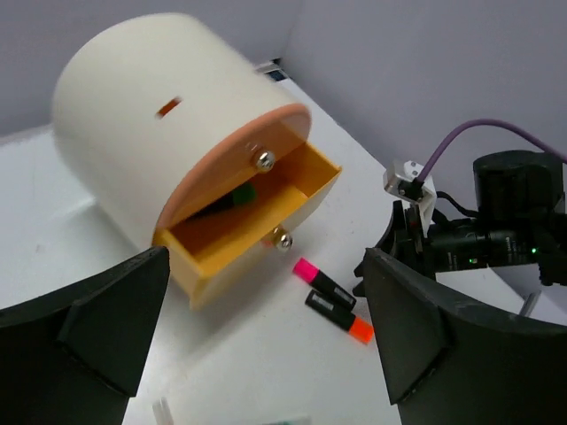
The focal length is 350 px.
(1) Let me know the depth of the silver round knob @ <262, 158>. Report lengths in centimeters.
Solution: About 33 cm from the camera.
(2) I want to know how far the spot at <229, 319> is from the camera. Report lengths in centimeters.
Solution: I'd say 45 cm.
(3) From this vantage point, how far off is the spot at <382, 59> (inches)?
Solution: Close to 26 in.
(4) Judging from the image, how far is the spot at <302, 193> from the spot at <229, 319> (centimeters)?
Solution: It comes to 19 cm.
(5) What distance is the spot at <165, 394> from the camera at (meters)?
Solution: 0.38 m, roughly.
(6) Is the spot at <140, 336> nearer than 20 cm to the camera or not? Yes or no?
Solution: Yes
